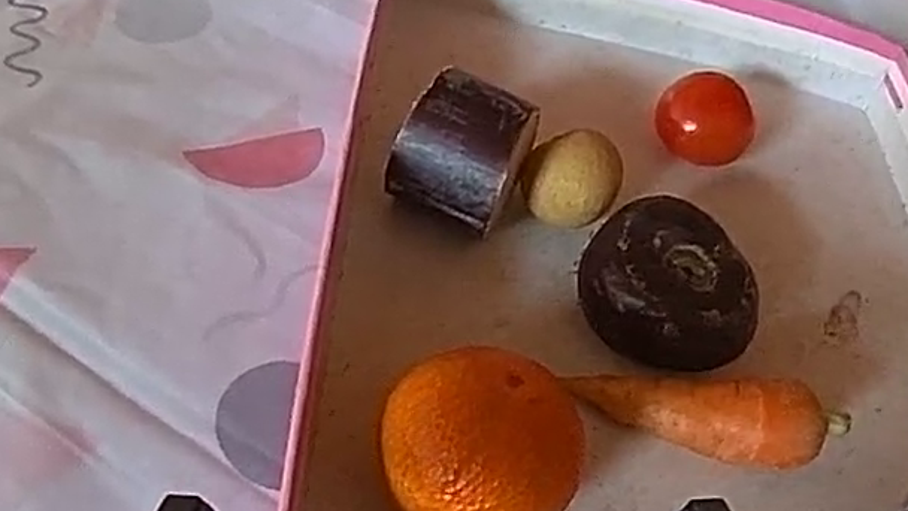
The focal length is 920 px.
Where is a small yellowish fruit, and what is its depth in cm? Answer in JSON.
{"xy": [577, 171], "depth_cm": 21.8}
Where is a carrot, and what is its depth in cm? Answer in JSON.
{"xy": [742, 420], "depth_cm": 18.9}
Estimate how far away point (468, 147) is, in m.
0.206
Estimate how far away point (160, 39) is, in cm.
25.9
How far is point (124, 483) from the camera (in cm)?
17.0
